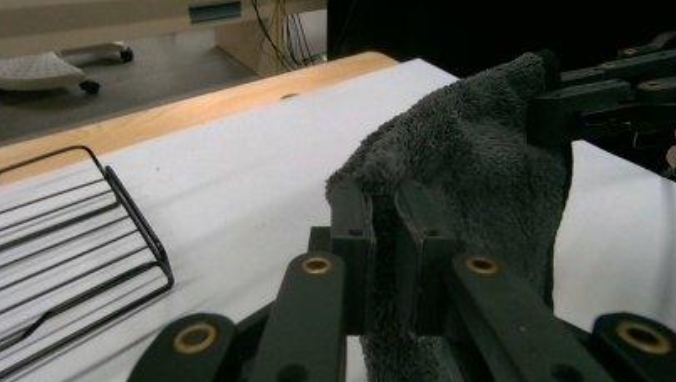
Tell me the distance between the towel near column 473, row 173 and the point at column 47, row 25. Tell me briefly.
It's about 1424 millimetres.
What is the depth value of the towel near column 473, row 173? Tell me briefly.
About 141 millimetres.
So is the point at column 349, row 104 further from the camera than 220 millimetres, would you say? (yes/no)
Yes.
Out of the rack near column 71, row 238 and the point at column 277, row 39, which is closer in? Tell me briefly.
It looks like the rack near column 71, row 238 is nearer.
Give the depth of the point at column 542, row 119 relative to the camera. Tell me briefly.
160 millimetres.
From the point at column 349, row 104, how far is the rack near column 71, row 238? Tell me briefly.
Looks like 347 millimetres.
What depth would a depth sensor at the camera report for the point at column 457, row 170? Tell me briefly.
Depth: 133 millimetres.
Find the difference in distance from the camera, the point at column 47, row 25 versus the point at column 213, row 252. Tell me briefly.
Close to 800 millimetres.
